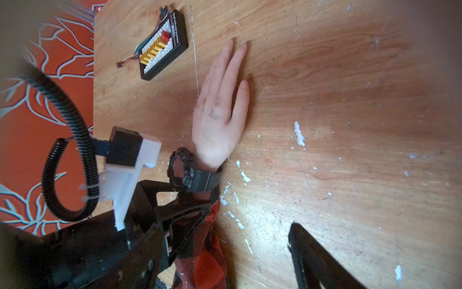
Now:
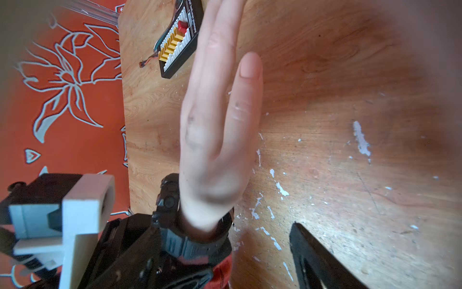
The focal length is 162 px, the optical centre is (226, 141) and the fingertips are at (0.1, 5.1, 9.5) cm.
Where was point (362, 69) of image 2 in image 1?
[299, 85]
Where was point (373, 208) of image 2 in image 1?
[306, 184]
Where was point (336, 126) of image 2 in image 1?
[284, 125]
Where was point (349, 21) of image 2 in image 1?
[292, 52]
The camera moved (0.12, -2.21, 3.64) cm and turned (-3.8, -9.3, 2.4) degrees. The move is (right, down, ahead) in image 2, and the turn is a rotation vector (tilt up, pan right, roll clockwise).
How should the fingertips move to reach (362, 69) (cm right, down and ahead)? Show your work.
Same point in image 1: (299, 85)
Lens distortion: small
With the camera's turn undone = (299, 85) rotated by (3.8, 9.3, -2.4) degrees = (333, 63)
Parallax in x = 333 - 362 = -29 px
Pixels from centre = 333 - 226 = 107 px
Depth = (focal length × move right - pixels from centre × move ahead) / parallax = (162 × 0.12 - 107 × 3.64) / (-29) = (19.44 - 389.48) / (-29) = -370.04 / (-29) = 12.8 cm
Right of the camera ≈ 10.8 cm
Down from the camera ≈ -5.2 cm
Offset = (right, down, depth) - fingertips = (10.8, -5.2, 12.8) - (0.1, 5.1, 9.5) = (10.7, -10.3, 3.3) cm
If I closed now, would that point be between the fingertips? no
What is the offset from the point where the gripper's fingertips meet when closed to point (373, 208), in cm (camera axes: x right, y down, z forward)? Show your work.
Same point in image 1: (306, 184)
Lens distortion: small
With the camera's turn undone = (306, 184) rotated by (3.8, 9.3, -2.4) degrees = (342, 172)
Parallax in y = 172 - 208 = -36 px
Pixels from centre = 172 - 141 = 31 px
Depth = (focal length × move down - pixels from centre × move ahead) / parallax = (162 × (-2.21) - 31 × 3.64) / (-36) = (-358.02 - 112.84) / (-36) = -470.86 / (-36) = 13.1 cm
Right of the camera ≈ 12.0 cm
Down from the camera ≈ 5.1 cm
Offset = (right, down, depth) - fingertips = (12.0, 5.1, 13.1) - (0.1, 5.1, 9.5) = (11.9, 0.0, 3.6) cm
If I closed now, would that point be between the fingertips? no
